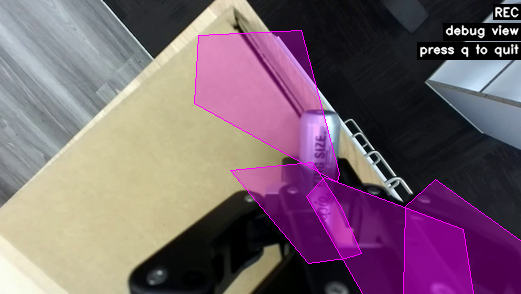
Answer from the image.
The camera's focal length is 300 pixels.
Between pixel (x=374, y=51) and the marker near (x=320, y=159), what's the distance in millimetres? 1002 mm
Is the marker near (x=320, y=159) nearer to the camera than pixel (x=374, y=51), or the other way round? The marker near (x=320, y=159)
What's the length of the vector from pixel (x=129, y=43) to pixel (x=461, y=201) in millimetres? 1387 mm
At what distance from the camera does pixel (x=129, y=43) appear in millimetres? 1086 mm
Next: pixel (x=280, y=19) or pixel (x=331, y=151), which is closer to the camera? Pixel (x=331, y=151)
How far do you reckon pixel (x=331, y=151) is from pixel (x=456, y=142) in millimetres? 1168 mm
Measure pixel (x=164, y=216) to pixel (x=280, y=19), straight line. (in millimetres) 963 mm
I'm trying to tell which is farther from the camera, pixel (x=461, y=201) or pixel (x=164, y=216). Pixel (x=461, y=201)
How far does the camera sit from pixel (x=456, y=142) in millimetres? 1097 mm
